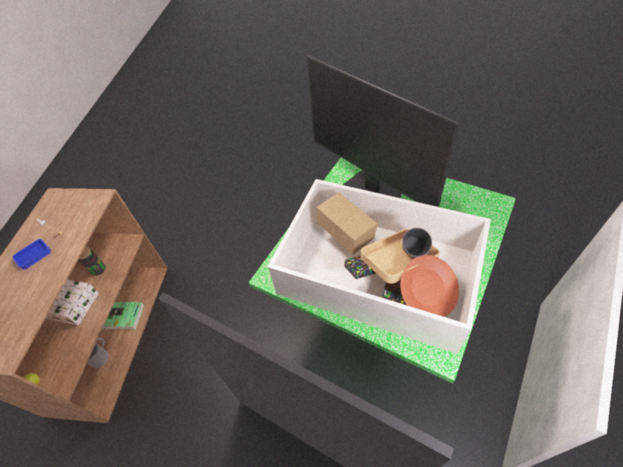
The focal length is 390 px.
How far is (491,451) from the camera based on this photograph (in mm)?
1543

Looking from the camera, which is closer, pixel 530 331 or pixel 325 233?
pixel 325 233

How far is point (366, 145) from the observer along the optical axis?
1418 millimetres

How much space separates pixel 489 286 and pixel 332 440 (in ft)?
3.86

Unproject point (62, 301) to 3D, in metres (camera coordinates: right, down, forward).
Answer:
(-1.046, 0.287, 1.657)

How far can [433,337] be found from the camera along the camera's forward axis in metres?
1.15

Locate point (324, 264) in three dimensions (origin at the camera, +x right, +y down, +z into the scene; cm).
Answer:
(4.6, 10.9, 140.0)

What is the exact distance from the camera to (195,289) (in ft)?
6.94

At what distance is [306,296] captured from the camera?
1.26m

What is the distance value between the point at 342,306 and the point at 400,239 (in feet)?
1.04

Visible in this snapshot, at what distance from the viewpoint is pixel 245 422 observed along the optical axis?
168.2 cm

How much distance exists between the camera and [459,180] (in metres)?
2.45

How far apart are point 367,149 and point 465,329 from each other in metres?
0.71

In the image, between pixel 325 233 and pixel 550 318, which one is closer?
pixel 325 233

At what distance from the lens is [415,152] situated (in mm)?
1258

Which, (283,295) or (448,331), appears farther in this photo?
(283,295)

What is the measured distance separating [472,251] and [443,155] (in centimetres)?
39.7
